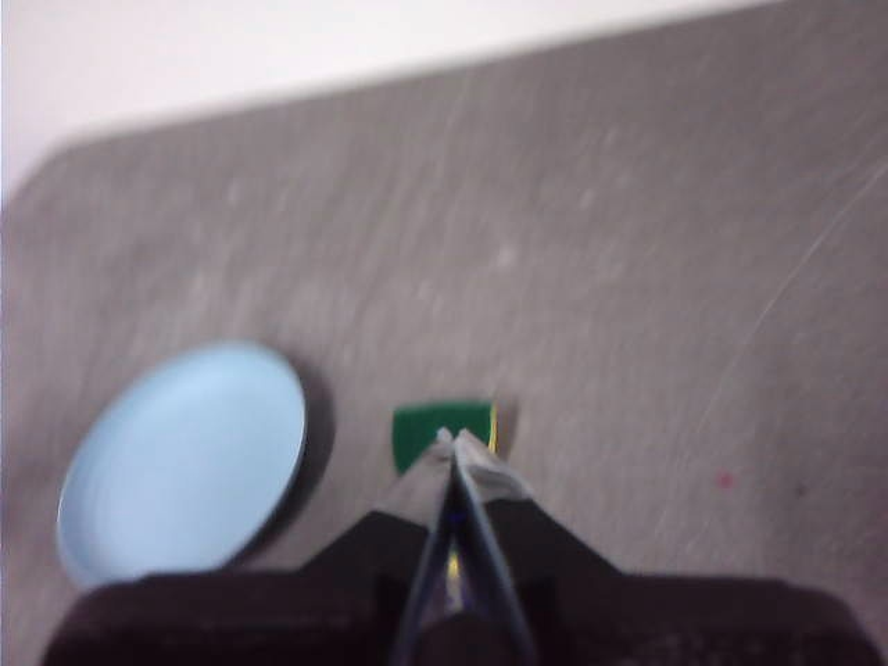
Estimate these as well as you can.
offset from gripper axis to the plate at <181, 472>: 206 millimetres to the left, then 198 millimetres down
jaw tips to the plate at <181, 472> forward along the gripper's pointing direction: 288 millimetres
